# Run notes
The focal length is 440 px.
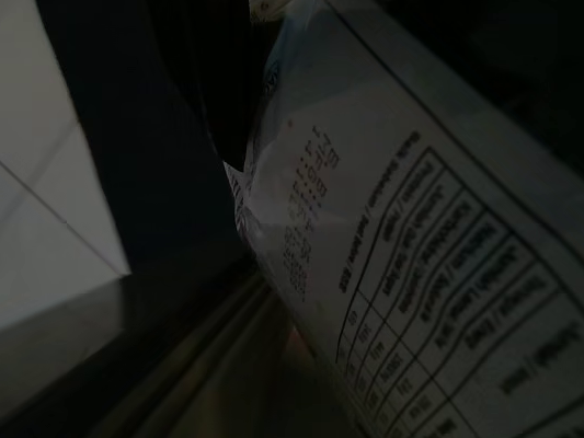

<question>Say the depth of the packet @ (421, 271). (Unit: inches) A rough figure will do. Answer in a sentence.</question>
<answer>The packet @ (421, 271) lies at roughly 4 inches from the camera.</answer>
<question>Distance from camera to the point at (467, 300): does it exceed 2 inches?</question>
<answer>yes</answer>
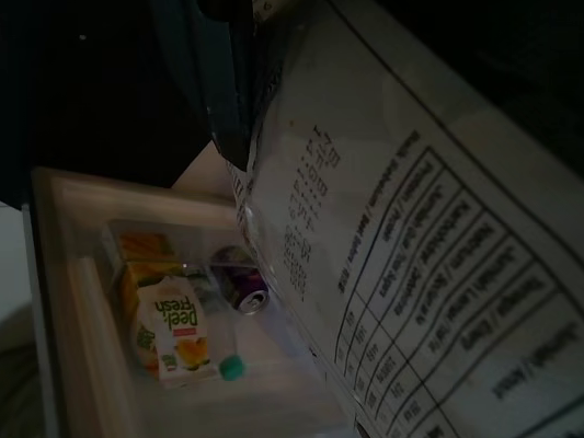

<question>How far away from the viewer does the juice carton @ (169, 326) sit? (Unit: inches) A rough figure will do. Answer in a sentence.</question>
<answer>The distance from the camera to the juice carton @ (169, 326) comes out to 20 inches.</answer>
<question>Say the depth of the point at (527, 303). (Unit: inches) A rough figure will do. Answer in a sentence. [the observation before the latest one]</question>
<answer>The distance between the lens and the point at (527, 303) is 3 inches.</answer>
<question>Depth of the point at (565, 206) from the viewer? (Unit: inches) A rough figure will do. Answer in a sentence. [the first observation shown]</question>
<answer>In camera coordinates, the point at (565, 206) has a depth of 3 inches.</answer>
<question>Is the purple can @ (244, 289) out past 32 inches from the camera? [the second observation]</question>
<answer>no</answer>
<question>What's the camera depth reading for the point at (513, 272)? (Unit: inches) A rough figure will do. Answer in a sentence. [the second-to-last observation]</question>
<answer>From where the picture was taken, the point at (513, 272) is about 3 inches away.</answer>
